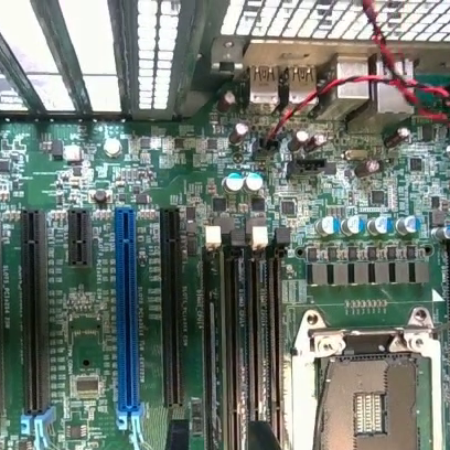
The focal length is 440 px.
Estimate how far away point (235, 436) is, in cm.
20.3
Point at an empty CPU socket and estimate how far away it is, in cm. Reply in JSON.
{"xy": [368, 402], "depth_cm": 21.1}
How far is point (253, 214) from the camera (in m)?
0.21
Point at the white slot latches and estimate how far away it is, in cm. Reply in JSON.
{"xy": [258, 235], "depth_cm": 18.9}
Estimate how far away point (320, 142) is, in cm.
19.9
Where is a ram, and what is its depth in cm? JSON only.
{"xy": [213, 381], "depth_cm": 20.3}
